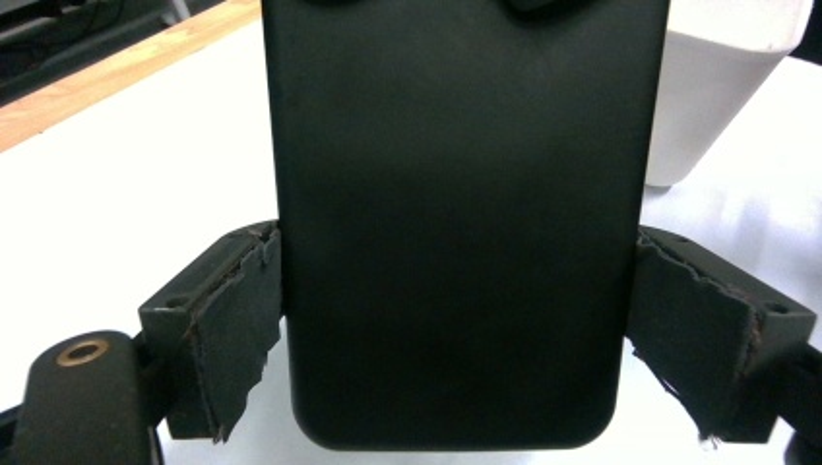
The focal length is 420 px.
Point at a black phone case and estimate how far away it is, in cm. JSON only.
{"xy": [464, 107], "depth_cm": 8.2}
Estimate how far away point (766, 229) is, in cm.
23.8
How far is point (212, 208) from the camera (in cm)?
25.1
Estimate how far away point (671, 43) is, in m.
0.190
